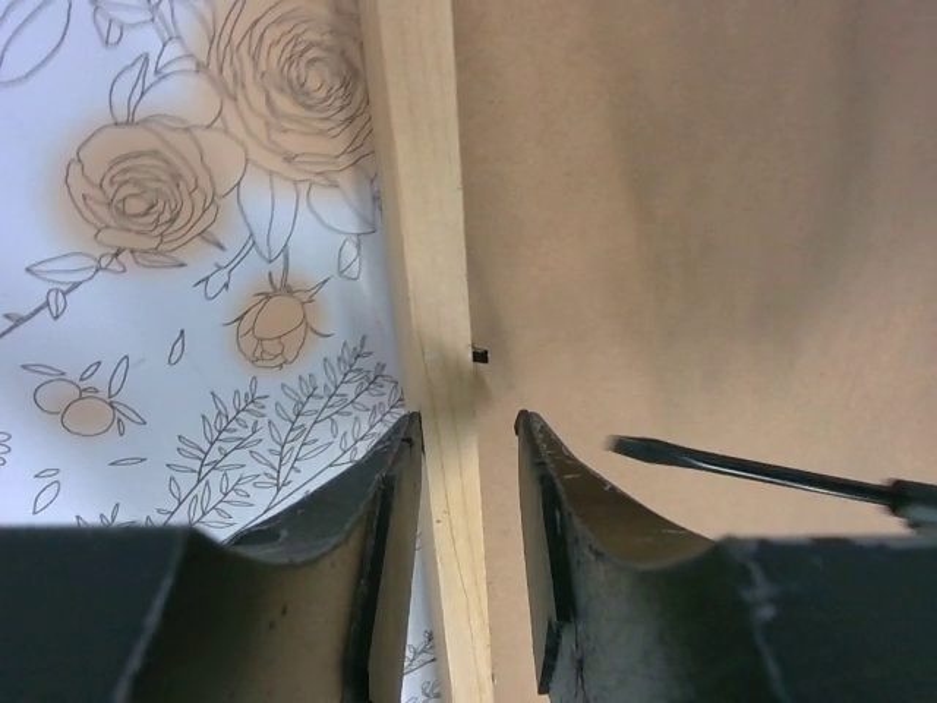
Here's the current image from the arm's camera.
The left-right offset of the screwdriver at <909, 501> with respect to the end effector is 10.1 cm to the right.
Distance from the claw tips to the light wooden strip at <407, 32> is estimated at 9.2 cm.
The distance from the camera to the screwdriver at <909, 501> is 13.0 cm.
